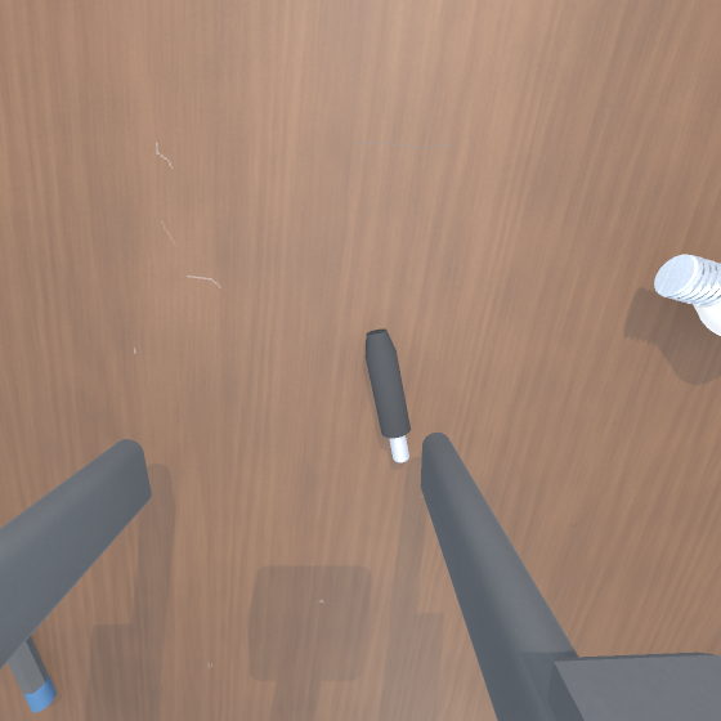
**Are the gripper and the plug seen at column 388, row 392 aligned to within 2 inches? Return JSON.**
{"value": true}

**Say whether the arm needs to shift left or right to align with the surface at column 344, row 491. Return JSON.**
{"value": "right"}

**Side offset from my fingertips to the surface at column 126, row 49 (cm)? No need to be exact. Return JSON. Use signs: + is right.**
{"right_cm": -4}

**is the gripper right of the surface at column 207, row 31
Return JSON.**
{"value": true}

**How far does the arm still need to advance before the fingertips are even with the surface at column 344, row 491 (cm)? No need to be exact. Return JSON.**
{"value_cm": 2}

